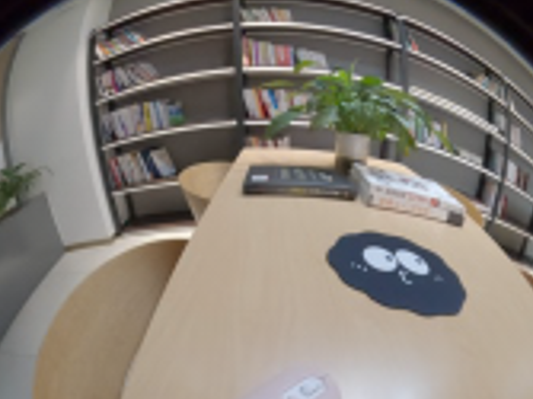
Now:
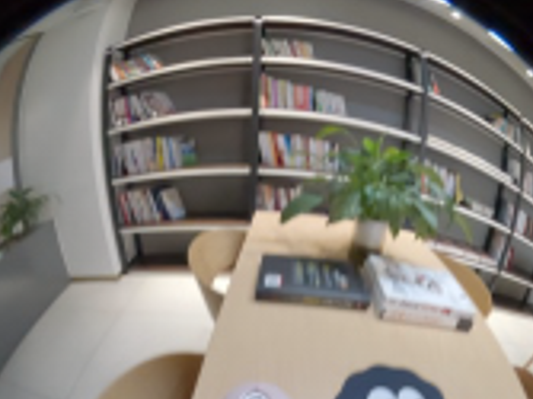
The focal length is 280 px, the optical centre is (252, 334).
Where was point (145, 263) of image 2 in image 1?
[138, 224]
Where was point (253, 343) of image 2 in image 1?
[242, 219]
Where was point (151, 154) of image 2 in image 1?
[139, 118]
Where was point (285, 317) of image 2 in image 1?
[273, 203]
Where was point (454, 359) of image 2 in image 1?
[450, 240]
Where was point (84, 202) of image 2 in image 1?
[75, 170]
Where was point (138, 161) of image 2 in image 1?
[126, 125]
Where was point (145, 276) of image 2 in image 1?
[139, 234]
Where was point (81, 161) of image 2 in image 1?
[70, 132]
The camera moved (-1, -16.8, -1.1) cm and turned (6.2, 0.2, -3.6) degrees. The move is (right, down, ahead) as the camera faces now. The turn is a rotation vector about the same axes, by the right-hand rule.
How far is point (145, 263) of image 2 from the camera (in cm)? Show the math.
Same point in image 1: (138, 224)
Lens distortion: too large to triangulate
Depth ≈ 235.2 cm
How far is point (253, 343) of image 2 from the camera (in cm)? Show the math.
Same point in image 1: (242, 219)
Lens distortion: too large to triangulate
Depth ≈ 49.8 cm
